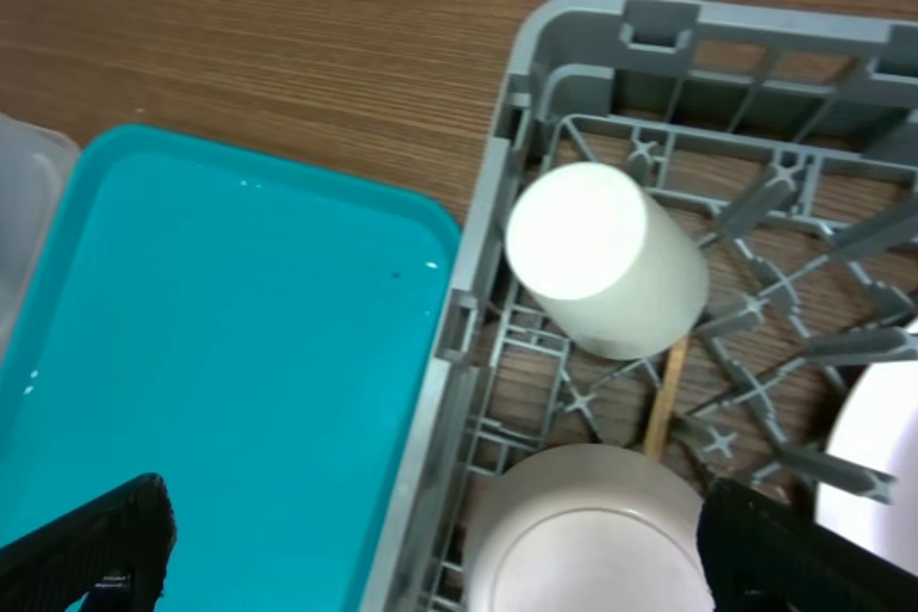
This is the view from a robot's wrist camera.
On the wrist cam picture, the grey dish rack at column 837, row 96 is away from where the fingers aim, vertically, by 6 cm up.
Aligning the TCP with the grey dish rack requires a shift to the right.
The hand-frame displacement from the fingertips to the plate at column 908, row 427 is 21 cm to the right, 8 cm down and 13 cm forward.
